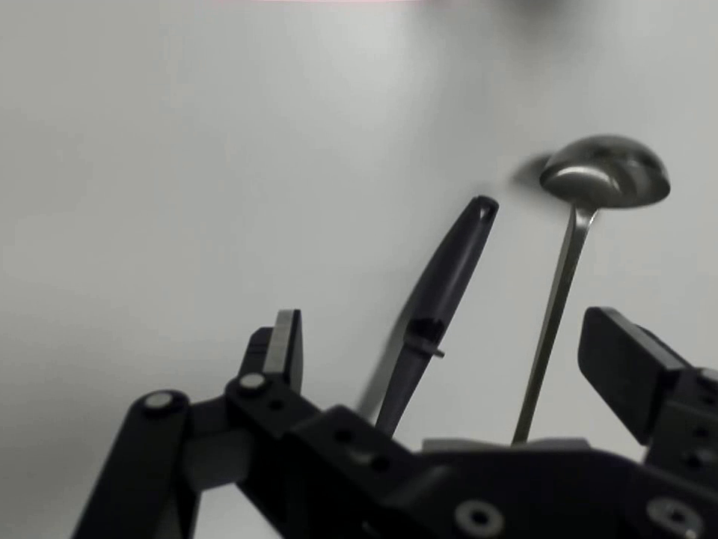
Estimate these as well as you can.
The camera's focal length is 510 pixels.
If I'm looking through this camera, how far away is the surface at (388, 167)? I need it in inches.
It's about 15.5 in away.

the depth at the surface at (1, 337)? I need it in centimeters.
Roughly 35.5 cm from the viewpoint.

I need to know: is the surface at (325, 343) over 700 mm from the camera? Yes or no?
No

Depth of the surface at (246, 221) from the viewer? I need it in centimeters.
About 37.7 cm.

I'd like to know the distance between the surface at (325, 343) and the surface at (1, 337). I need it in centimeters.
That's roughly 23.3 cm.

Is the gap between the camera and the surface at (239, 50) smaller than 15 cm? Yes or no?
No

